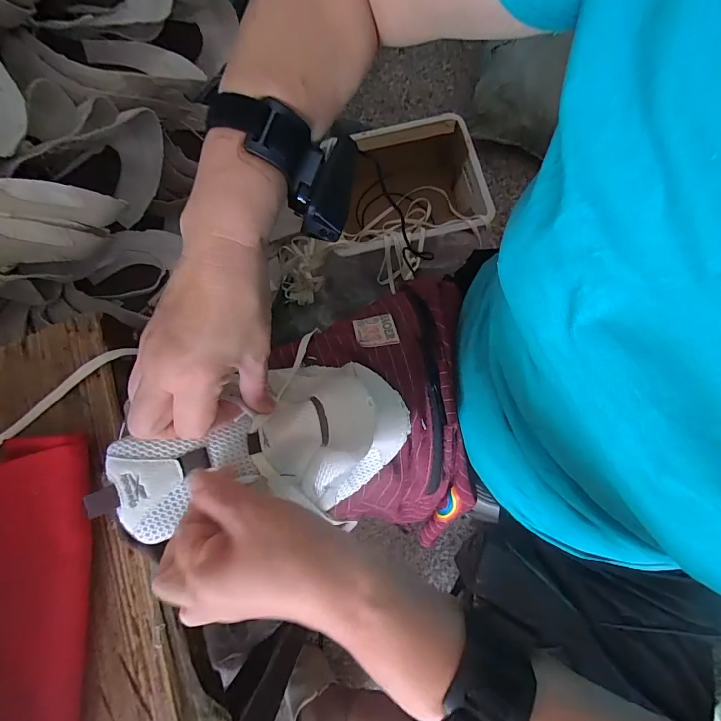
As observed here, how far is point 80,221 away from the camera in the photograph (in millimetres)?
382

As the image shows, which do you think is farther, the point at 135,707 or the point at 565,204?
the point at 135,707

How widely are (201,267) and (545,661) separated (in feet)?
0.942

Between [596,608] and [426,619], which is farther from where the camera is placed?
[596,608]

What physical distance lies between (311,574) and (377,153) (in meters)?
0.734

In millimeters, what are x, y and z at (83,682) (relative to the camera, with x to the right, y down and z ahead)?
(-204, 237, 292)

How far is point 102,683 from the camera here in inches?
11.58

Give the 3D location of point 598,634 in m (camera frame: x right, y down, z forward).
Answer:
(0.225, 0.259, 0.375)

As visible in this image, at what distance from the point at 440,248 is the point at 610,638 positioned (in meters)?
0.573

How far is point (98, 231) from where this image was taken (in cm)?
39.7

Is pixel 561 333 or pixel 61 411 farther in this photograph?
pixel 61 411

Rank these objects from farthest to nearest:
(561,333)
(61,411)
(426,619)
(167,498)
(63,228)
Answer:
(63,228), (61,411), (167,498), (561,333), (426,619)

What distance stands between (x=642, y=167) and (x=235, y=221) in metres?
0.205

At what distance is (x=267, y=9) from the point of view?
234mm

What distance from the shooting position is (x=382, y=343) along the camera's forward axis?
0.372m

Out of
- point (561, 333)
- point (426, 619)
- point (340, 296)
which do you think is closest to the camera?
point (426, 619)

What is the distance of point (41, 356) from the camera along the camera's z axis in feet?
1.155

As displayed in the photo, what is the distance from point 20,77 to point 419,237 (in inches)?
22.84

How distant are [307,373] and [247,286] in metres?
0.126

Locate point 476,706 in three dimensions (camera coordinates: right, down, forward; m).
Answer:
(0.052, 0.155, 0.178)

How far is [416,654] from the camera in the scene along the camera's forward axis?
18.7cm

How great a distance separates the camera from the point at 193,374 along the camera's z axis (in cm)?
23.2

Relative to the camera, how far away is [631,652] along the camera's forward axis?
14.51 inches
